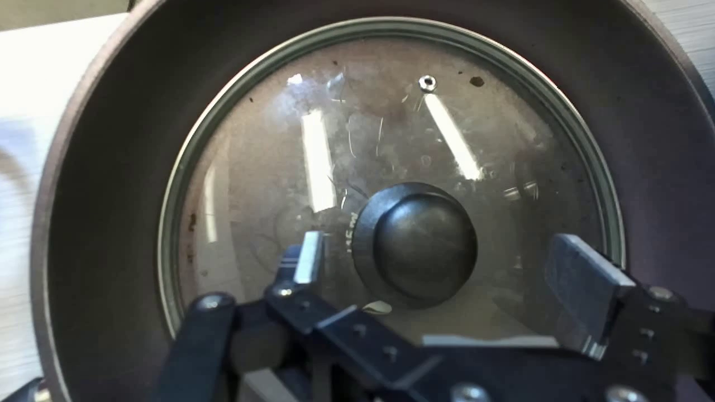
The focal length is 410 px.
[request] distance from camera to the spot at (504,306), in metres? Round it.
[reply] I'd say 0.23 metres.
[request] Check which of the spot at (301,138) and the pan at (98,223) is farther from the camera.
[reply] The spot at (301,138), I'd say.
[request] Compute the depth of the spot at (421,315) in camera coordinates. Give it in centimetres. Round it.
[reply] Approximately 23 centimetres.
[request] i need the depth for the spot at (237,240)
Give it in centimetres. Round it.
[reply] Maybe 22 centimetres.
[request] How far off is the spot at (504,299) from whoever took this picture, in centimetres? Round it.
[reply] Approximately 23 centimetres.
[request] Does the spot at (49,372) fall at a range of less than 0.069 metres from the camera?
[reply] no
